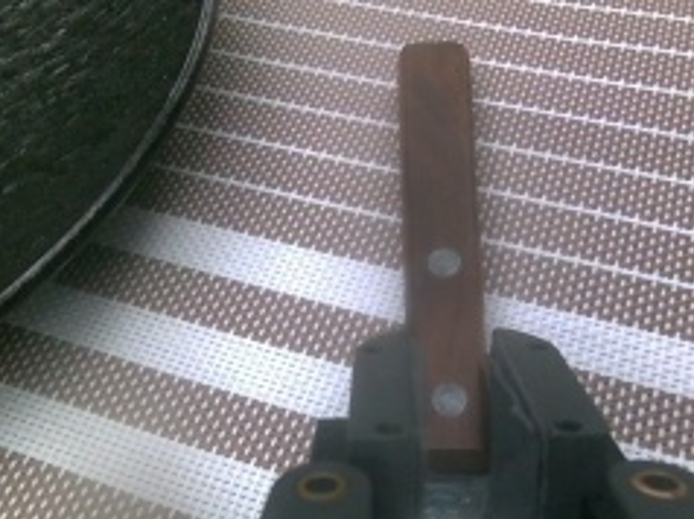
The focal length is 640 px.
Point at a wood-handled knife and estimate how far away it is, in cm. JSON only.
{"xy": [438, 220], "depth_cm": 10.3}
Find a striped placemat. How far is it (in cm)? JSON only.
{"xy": [654, 190], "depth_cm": 12.7}
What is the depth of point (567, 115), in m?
0.138
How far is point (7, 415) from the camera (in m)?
0.114
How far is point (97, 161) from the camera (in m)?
0.119
